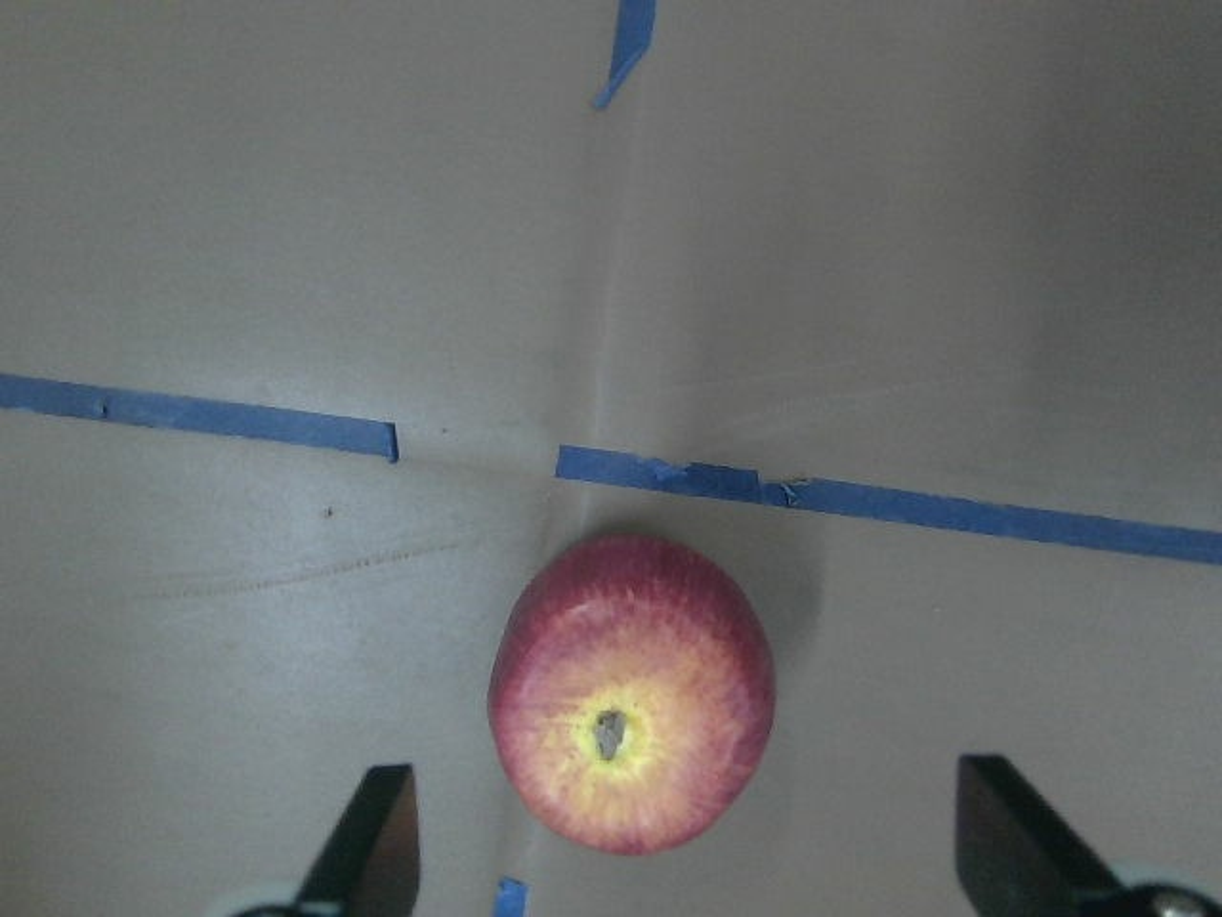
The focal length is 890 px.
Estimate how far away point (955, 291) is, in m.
0.248
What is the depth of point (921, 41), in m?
0.237
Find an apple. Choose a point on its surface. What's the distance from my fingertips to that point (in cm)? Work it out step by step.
Where the fingertips would meet: at (681, 780), depth: about 16.0 cm
Apple: at (631, 692), depth: about 20.4 cm
Ahead = object depth - fingertip depth = 20.4 - 16.0 = 4.4 cm
Right of the fingertips: about -0.8 cm
Down from the fingertips: about -0.4 cm
Straight-line distance = sqrt(ahead^2 + right^2 + down^2) = sqrt(4.4^2 + (-0.8)^2 + (-0.4)^2) = 4.5 cm
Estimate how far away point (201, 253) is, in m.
0.244
